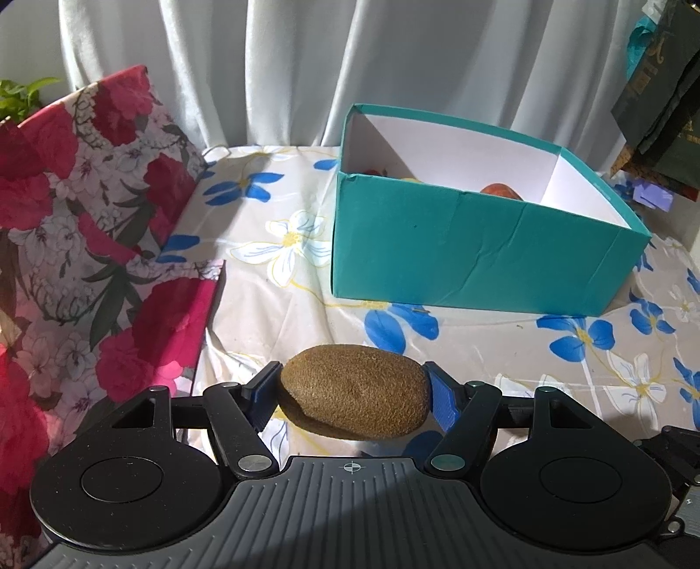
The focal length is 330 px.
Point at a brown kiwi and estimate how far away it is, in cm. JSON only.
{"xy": [354, 391], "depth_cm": 11.8}
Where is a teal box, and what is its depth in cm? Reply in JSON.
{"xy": [472, 245], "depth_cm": 22.2}
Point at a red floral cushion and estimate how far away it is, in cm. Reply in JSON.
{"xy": [87, 219], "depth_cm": 22.1}
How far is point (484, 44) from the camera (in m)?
0.402
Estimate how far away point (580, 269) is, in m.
0.231
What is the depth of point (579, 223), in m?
0.199
